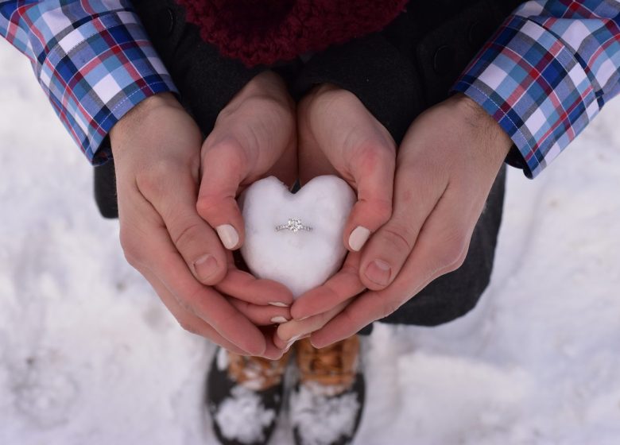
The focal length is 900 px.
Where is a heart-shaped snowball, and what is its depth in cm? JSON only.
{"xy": [295, 230], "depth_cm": 49.7}
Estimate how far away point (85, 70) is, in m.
0.52
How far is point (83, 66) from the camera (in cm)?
52.4
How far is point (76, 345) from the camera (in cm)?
66.5
